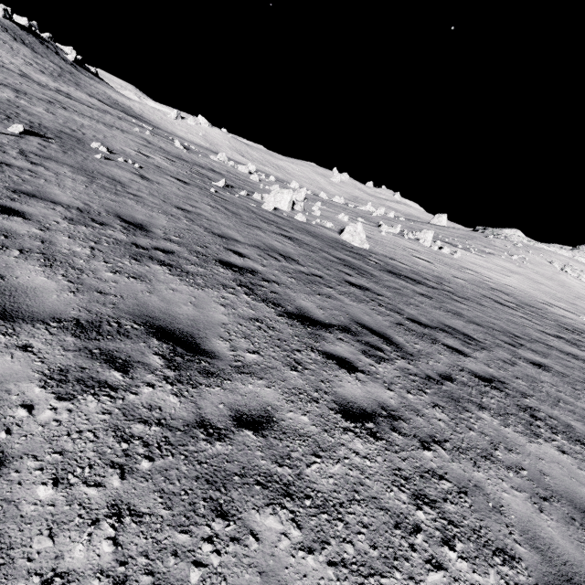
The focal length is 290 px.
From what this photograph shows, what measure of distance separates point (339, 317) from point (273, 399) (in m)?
3.18

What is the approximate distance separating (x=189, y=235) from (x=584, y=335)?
2145cm

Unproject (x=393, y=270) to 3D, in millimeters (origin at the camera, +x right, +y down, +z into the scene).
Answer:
(4856, -1077, 14062)

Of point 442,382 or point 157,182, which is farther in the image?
point 157,182

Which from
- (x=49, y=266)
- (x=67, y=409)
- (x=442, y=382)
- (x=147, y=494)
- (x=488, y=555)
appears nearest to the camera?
(x=147, y=494)

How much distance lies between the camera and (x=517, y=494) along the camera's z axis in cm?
328

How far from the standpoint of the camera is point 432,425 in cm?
384

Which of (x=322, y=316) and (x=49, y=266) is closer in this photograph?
(x=49, y=266)

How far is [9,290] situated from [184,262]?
2650 millimetres

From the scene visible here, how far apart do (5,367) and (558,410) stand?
8760 mm

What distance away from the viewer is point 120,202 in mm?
7375

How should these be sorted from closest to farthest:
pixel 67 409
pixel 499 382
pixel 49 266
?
pixel 67 409
pixel 49 266
pixel 499 382

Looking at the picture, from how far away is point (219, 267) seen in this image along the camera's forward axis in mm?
6004

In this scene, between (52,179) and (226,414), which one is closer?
(226,414)

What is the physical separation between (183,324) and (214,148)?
77334 millimetres

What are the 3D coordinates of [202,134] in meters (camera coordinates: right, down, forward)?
(-23.39, -40.97, 76.00)

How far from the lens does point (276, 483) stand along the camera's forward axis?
7.57ft

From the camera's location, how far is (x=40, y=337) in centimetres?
271

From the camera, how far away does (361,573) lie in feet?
6.47

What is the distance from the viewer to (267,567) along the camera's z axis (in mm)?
1805

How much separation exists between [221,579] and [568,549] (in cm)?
340

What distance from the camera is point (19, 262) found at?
3.60 metres

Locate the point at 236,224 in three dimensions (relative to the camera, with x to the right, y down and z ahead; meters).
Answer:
(-1.96, -2.38, 10.21)
